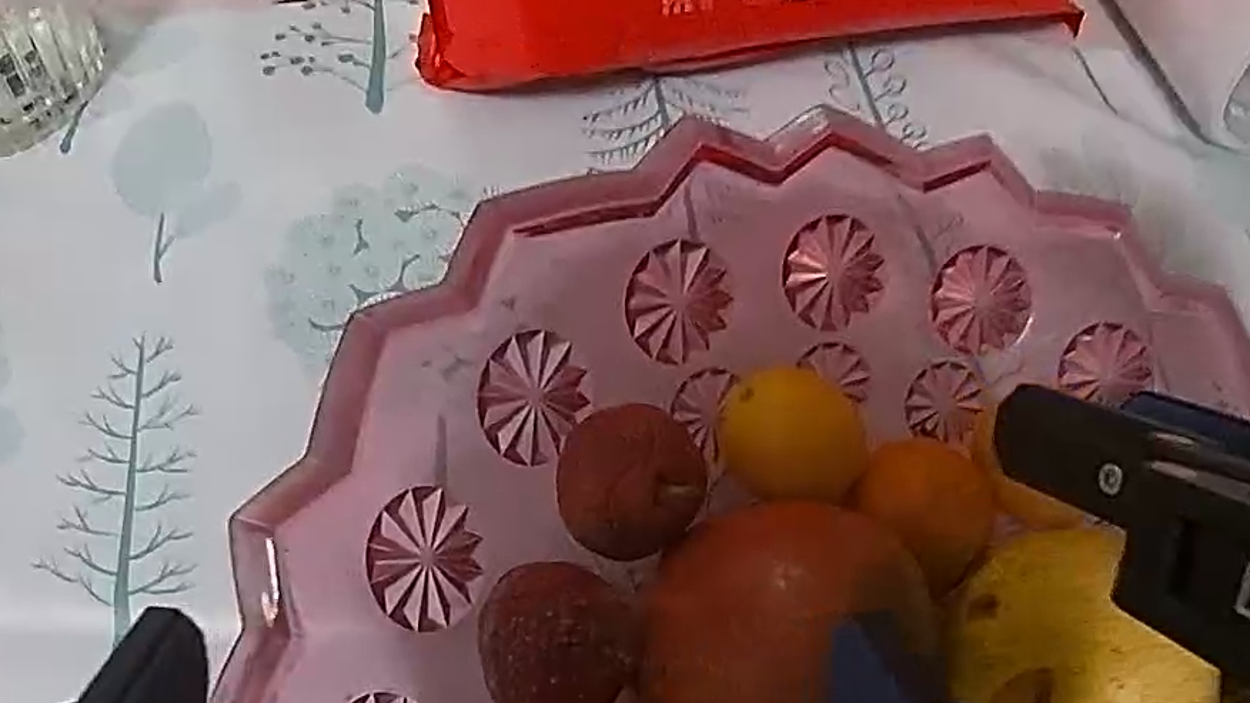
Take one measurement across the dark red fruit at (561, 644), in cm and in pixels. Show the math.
Actual size ~ 3.2 cm
Edge pixels: (477, 644), (639, 644)
Size in pixels = 639 - 477 = 162 px
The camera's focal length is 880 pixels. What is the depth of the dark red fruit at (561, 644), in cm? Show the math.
Distance = focal length * actual size / size in pixels = 880 * 3.2 / 162 = 17.4 cm
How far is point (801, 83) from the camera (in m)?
0.304
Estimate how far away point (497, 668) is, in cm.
16.6
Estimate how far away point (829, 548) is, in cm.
16.0
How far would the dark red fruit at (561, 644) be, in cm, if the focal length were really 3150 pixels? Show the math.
Distance = focal length * actual size / size in pixels = 3150 * 3.2 / 162 = 62.2 cm
